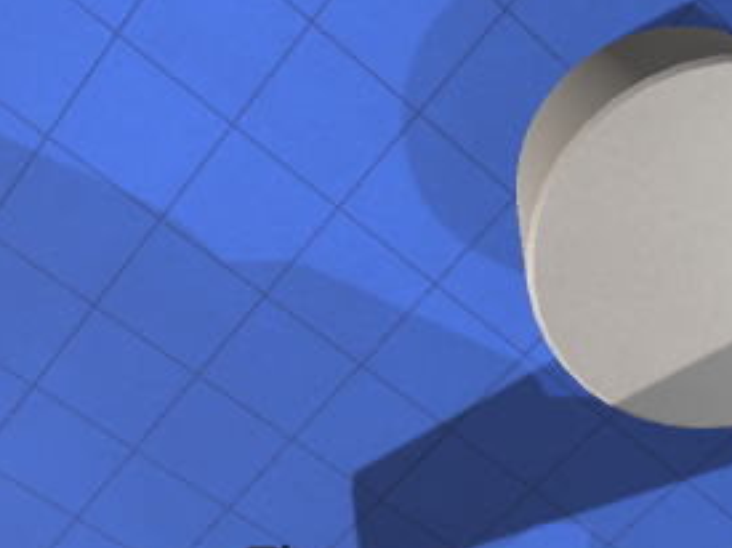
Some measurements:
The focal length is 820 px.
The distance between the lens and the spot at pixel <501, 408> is 10.7 centimetres.
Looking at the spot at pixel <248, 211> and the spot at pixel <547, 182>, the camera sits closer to the spot at pixel <547, 182>.
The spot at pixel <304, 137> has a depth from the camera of 9.7 centimetres.
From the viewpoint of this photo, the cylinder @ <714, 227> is 6.9 centimetres away.
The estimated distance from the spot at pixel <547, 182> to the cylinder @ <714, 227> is 1.6 centimetres.
